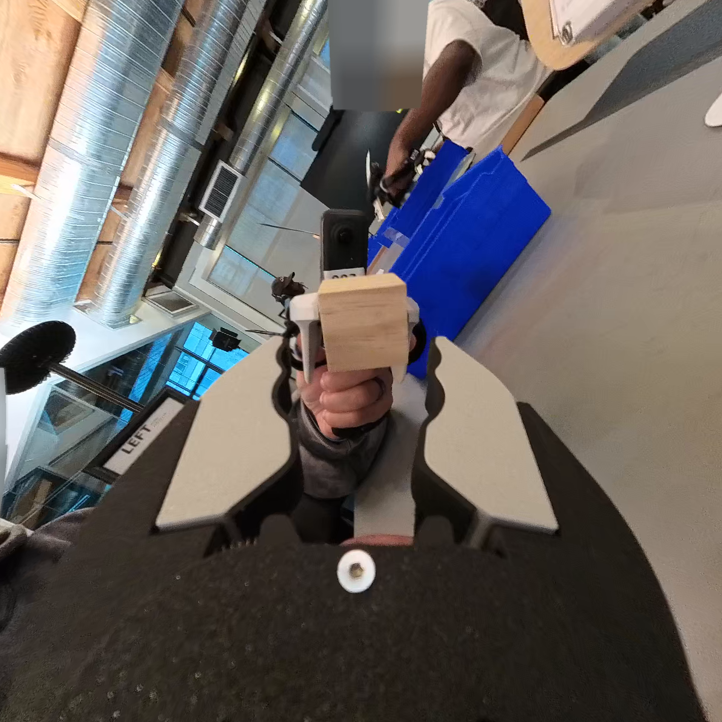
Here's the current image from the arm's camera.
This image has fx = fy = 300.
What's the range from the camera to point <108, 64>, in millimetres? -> 1999 mm
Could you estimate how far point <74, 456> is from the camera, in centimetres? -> 364.0 cm
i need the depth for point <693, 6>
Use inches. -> 14.0 in
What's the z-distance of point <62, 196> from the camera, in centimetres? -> 227.6 cm
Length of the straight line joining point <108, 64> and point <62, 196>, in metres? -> 0.959 m
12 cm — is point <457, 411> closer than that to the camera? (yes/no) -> yes
